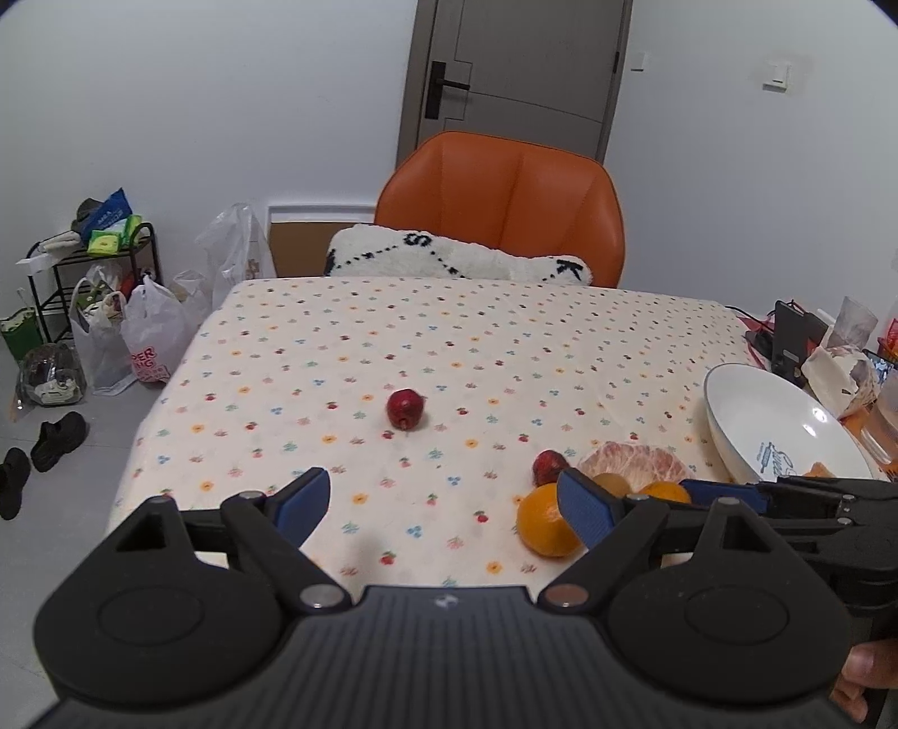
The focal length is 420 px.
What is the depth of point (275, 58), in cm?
110.2
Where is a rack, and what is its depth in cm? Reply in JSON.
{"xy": [96, 254], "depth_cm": 111.3}
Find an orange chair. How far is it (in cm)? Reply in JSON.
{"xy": [499, 213], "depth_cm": 78.9}
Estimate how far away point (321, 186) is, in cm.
145.9
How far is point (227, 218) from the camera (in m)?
1.213
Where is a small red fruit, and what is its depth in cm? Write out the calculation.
Location: (404, 409)
Edges: (397, 429), (412, 390)
Size in the image = sqrt((412 - 397)**2 + (429 - 390)**2) = 42 px
Real size ~ 2.6 cm
Depth = focal length * real size / size in the image = 420 * 2.6 / 42 = 26.0 cm
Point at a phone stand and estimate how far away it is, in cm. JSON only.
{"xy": [788, 336], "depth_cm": 41.8}
